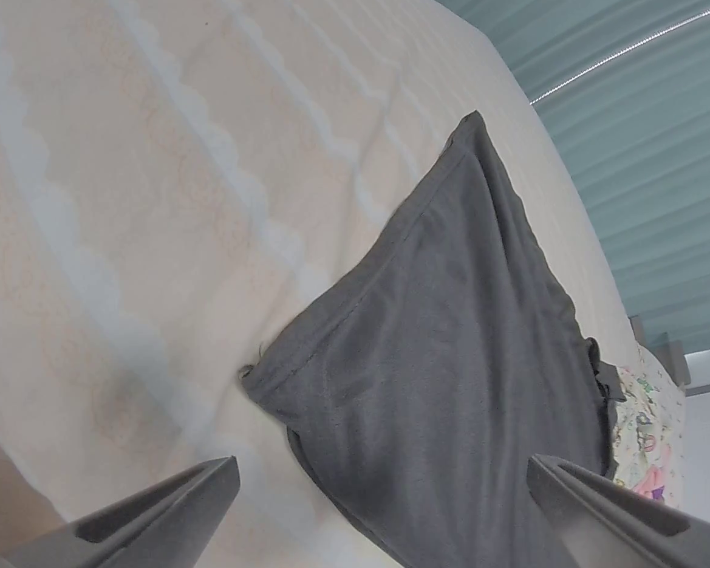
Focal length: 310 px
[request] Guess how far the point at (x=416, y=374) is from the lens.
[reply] Roughly 169 mm from the viewpoint.
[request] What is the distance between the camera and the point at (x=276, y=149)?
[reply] 163 mm, roughly.
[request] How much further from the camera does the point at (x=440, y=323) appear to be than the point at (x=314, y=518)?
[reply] About 86 mm further away.
